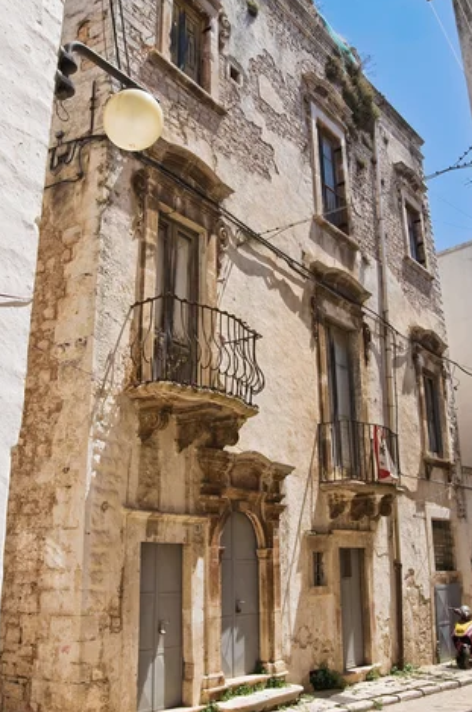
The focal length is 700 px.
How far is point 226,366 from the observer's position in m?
8.86

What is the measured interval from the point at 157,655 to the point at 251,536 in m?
2.26

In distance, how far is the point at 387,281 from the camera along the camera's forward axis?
14252 mm

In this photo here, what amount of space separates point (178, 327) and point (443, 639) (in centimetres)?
890

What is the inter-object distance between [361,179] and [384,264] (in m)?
1.80

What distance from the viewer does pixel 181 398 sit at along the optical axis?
288 inches

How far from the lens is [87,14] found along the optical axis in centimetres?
867

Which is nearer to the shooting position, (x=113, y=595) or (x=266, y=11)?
(x=113, y=595)

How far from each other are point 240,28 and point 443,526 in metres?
10.3

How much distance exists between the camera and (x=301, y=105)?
12.5 m

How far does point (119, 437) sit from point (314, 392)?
4.53 m

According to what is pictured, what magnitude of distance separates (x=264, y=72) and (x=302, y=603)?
836 centimetres

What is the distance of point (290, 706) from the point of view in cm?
863

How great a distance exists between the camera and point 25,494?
7.35m

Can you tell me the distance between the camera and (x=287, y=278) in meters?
10.9

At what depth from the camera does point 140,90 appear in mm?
4533

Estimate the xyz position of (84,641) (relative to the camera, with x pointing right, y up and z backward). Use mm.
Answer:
(-1418, -2664, -6527)

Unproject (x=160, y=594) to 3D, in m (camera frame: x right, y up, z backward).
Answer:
(-0.83, -2.60, -7.62)

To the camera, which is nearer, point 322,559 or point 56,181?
point 56,181

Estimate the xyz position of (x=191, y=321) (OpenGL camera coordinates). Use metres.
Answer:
(-0.54, 0.43, -8.60)

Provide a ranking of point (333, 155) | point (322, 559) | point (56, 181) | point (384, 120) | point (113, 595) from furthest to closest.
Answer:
point (384, 120)
point (333, 155)
point (322, 559)
point (56, 181)
point (113, 595)

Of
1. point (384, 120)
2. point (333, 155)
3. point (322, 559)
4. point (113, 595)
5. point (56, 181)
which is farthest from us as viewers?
point (384, 120)

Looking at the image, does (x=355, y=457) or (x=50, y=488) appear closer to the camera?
(x=50, y=488)
